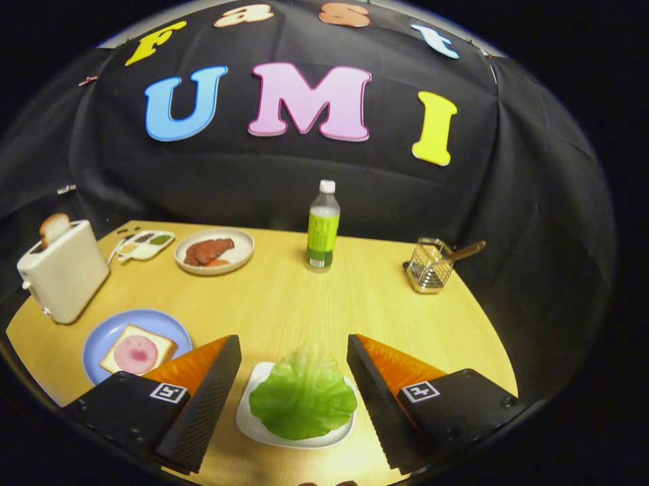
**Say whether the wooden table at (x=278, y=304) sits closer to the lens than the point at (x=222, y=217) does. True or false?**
true

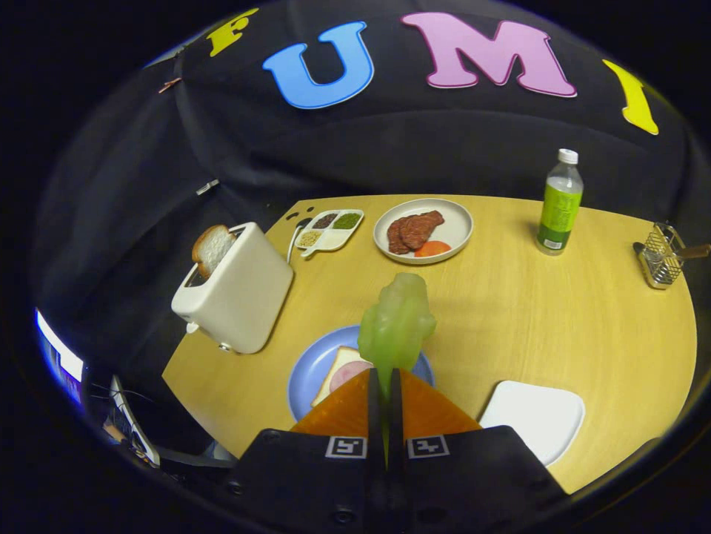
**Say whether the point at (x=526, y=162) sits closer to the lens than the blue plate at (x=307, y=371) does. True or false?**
false

